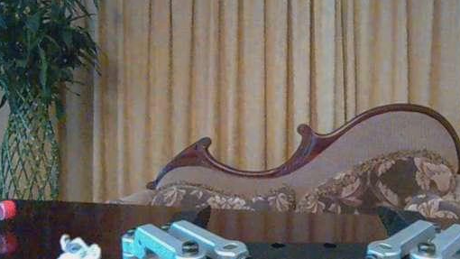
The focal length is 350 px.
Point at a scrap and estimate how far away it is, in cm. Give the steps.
Location: (79, 251)
Edges: (61, 250), (100, 258)
Apparent size = sqrt((100 - 61)**2 + (258 - 250)**2) = 40 px
Real size ~ 4.9 cm
Distance from the camera = focal length * real size / apparent size = 350 * 4.9 / 40 = 42.9 cm
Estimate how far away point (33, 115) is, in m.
2.009
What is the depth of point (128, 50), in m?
2.629
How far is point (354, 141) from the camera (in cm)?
184.8
